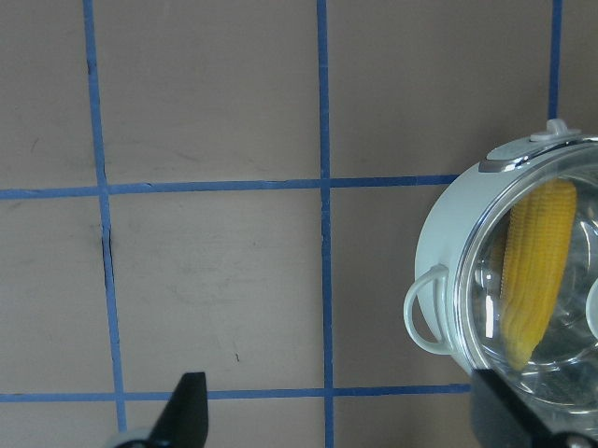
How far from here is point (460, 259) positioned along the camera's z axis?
0.34 meters

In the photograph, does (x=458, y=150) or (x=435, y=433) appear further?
(x=435, y=433)

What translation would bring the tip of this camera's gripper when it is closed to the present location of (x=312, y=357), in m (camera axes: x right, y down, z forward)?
(-0.001, 0.094, 0.327)

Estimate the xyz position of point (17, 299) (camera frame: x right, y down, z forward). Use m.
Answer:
(-0.320, 0.085, 0.482)

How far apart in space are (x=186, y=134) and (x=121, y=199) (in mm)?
99

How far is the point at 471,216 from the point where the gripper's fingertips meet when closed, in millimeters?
239

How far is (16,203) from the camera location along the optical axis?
1.538 feet

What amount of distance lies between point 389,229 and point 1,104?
0.43m

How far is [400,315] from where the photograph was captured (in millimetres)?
481

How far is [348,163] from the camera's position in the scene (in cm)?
46.1

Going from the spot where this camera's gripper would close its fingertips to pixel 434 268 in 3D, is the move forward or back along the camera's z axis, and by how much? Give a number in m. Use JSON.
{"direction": "forward", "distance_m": 0.205}

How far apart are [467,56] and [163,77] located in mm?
316

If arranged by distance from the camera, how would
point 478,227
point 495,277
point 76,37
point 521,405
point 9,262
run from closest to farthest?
point 521,405 < point 478,227 < point 495,277 < point 76,37 < point 9,262

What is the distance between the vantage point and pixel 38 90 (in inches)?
17.87

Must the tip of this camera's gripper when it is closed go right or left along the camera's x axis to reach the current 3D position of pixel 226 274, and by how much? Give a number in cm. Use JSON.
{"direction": "left", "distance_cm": 9.6}

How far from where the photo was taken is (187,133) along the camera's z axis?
0.46 m

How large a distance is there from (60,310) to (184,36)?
329 millimetres

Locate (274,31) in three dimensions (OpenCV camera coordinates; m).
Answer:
(-0.030, -0.198, 0.445)

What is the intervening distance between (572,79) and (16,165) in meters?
0.60

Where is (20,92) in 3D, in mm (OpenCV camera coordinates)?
(-299, -138, 454)

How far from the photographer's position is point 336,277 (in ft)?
1.56

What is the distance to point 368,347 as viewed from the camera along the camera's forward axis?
1.593 feet

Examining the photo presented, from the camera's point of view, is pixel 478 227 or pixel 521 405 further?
pixel 478 227

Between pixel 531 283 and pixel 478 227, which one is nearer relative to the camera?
pixel 478 227

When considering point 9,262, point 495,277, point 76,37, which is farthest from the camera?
point 9,262

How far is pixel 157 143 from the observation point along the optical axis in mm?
460

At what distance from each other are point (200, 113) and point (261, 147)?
73 millimetres
